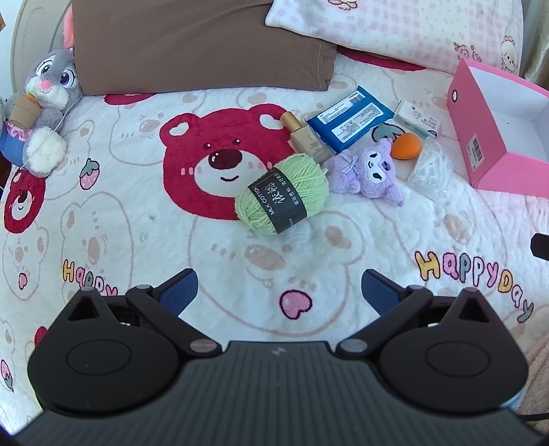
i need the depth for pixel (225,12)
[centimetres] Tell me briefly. The camera is separated from pixel (225,12) by 36.0 centimetres.
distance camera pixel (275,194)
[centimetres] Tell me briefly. The distance from the camera to pixel (275,194) is 29.2 centimetres.
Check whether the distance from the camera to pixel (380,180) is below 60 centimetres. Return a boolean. True
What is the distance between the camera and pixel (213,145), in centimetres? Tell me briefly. In camera coordinates, pixel (213,145) has a depth of 40.7 centimetres.
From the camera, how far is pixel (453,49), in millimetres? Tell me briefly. Looking through the camera, pixel (453,49) is about 367 millimetres away.
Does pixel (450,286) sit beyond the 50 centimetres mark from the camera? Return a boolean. False
